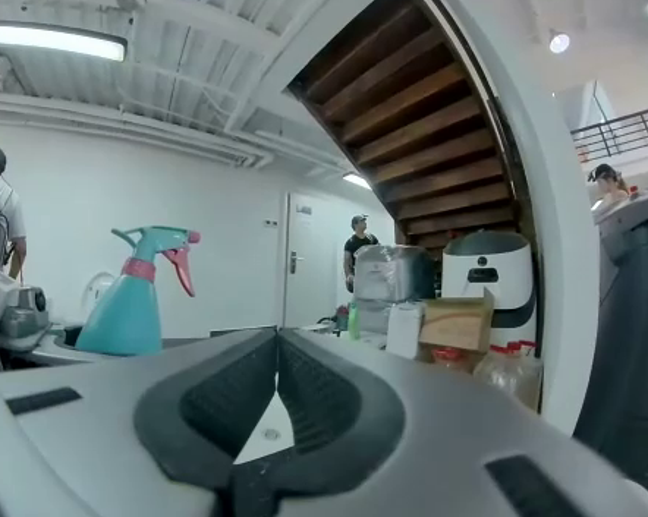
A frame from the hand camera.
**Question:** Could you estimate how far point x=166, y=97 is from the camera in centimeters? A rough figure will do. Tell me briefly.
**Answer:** Looks like 158 cm.

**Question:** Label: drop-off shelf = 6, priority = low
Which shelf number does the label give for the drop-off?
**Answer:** The label gives shelf 6 for the drop-off.

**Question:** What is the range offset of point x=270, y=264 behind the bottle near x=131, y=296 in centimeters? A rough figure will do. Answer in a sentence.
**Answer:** It's 285 cm deeper.

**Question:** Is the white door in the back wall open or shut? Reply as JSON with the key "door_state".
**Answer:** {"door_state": "shut"}

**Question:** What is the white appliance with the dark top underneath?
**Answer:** The white appliance is under the wooden stairs.

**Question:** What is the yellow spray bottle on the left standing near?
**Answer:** The spray bottle is teal, not yellow.

